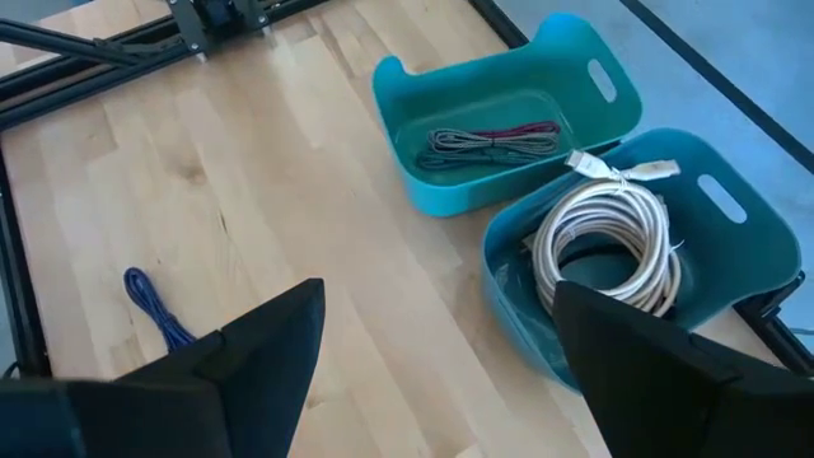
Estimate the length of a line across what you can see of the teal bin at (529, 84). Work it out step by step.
Real size ≈ 29.2 cm
Edge pixels: (391, 144), (628, 78)
Size in pixels = √((628 − 391)² + (144 − 78)²) = 246 px
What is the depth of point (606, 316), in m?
0.084
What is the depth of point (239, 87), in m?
0.602
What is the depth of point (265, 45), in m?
0.632
